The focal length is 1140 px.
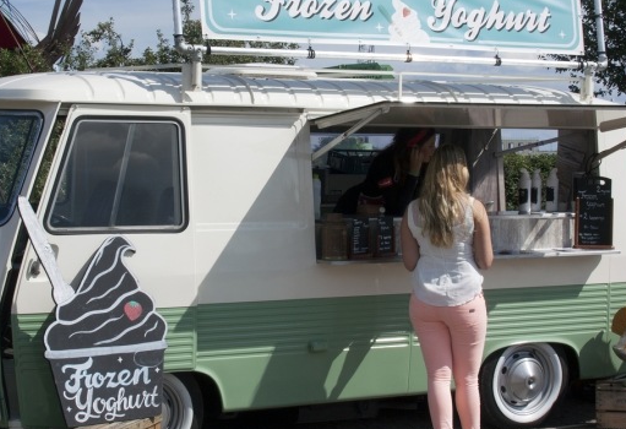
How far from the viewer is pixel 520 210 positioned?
7668 millimetres

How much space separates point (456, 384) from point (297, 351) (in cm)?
96

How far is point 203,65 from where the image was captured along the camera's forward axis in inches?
268

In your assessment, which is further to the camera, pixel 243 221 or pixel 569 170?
pixel 569 170

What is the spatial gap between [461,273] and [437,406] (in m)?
0.77

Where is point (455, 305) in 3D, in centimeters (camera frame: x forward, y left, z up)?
(648, -81, -52)

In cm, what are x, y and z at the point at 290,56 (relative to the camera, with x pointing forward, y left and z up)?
(712, 14, 99)

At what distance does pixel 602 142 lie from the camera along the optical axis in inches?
310

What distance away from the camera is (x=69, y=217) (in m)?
6.21

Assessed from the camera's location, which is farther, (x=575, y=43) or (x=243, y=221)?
(x=575, y=43)

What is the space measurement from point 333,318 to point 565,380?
1893 mm

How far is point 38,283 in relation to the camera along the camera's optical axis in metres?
6.08

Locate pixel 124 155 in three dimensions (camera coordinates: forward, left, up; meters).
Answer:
(6.36, 1.05, 0.33)

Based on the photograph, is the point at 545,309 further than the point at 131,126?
Yes

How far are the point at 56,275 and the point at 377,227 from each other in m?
1.99

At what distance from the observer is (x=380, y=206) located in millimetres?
7408

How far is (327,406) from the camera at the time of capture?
739 centimetres

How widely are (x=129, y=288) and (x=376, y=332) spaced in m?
1.68

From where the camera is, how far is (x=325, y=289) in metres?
6.90

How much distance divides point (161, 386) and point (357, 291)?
1.40m

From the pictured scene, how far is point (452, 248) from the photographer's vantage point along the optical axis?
256 inches
